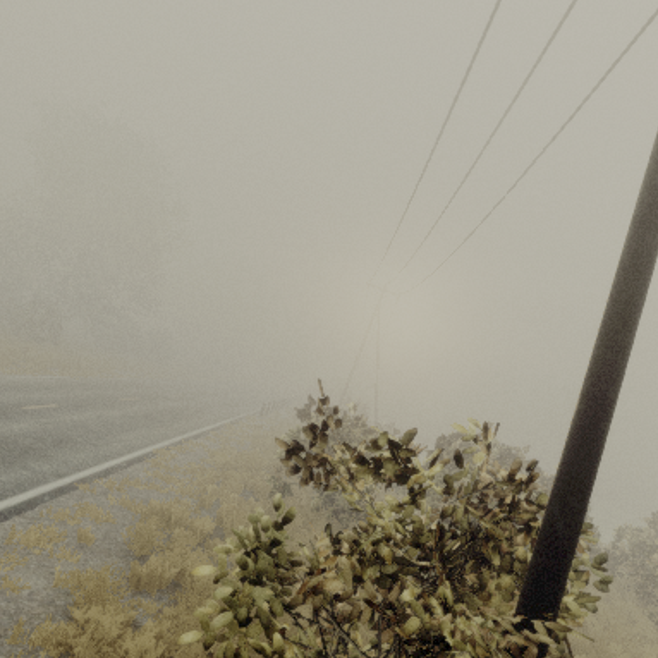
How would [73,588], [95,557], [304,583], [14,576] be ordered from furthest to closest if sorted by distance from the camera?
[95,557], [14,576], [73,588], [304,583]

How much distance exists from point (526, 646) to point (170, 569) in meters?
6.18

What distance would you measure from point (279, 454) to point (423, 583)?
34.7ft

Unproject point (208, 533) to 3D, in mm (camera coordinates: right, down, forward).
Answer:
(-2342, 4117, 11486)

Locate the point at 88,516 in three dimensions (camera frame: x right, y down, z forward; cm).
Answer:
(-425, 337, 1051)

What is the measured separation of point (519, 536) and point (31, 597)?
6222 mm

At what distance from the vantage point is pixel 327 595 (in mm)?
4295

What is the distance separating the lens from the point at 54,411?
17.6 m

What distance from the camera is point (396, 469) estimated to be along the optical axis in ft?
13.8

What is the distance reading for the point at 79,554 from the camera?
8890 millimetres

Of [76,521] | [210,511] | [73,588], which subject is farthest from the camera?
[210,511]

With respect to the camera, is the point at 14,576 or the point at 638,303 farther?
the point at 14,576

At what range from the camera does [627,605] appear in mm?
13700

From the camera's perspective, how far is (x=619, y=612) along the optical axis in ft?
42.2

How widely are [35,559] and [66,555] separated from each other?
0.40 m

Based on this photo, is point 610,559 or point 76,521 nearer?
point 76,521
